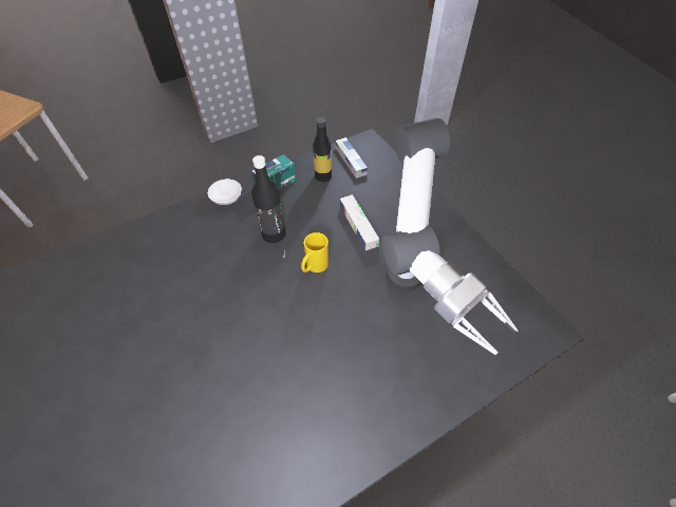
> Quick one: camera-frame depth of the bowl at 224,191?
~1.41 m
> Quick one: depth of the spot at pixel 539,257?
~1.99 m
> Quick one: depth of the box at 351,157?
~1.46 m
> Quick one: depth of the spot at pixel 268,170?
~1.36 m
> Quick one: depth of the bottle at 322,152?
~1.33 m
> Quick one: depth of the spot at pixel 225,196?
~1.39 m
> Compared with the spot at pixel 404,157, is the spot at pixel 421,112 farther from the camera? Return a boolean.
true
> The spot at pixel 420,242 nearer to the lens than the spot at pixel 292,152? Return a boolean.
true
